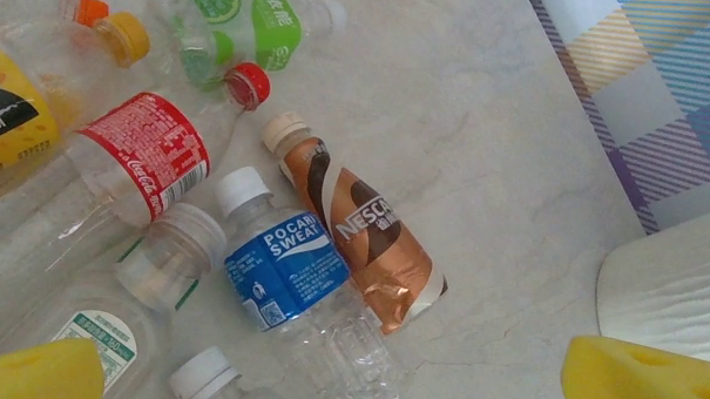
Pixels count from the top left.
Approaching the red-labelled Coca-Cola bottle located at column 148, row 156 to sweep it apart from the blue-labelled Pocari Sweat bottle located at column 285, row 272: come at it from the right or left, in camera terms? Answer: right
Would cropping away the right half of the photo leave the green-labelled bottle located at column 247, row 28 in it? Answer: yes
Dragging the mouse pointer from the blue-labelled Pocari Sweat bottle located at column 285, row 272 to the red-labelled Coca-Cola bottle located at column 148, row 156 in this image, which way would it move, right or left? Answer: left
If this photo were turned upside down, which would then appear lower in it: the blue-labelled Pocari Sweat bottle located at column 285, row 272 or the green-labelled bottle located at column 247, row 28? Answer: the green-labelled bottle
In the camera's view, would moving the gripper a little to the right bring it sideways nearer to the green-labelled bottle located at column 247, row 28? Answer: no
